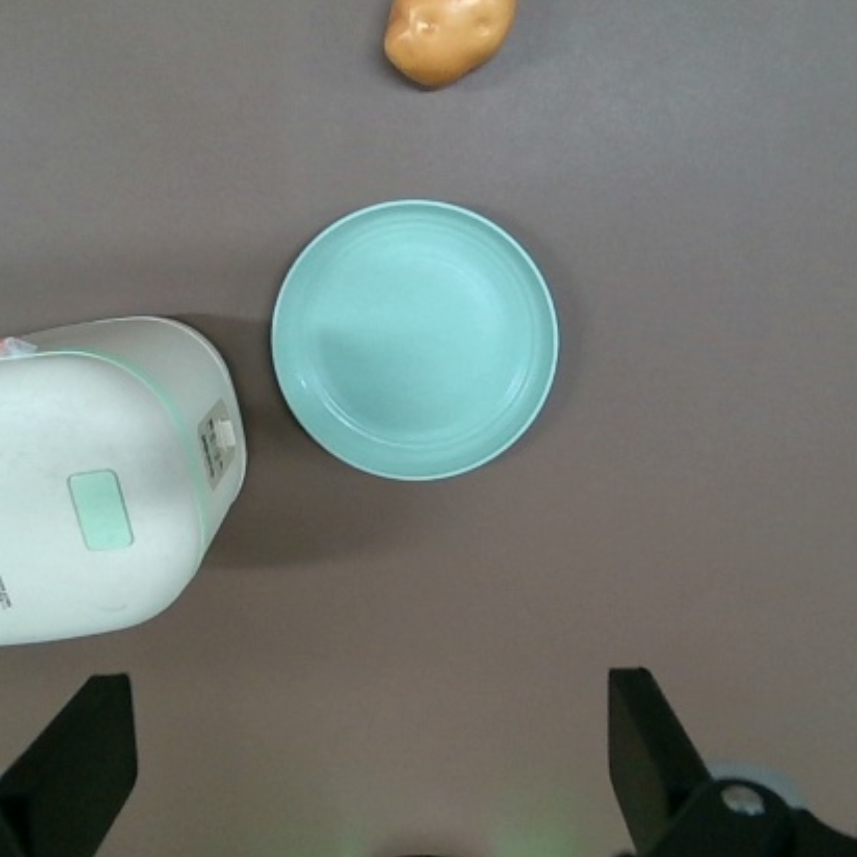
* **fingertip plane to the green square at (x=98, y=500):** 26.0 centimetres
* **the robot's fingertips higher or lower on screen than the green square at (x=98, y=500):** lower
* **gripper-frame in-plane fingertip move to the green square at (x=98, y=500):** left: 16.5 centimetres; down: 4.0 centimetres
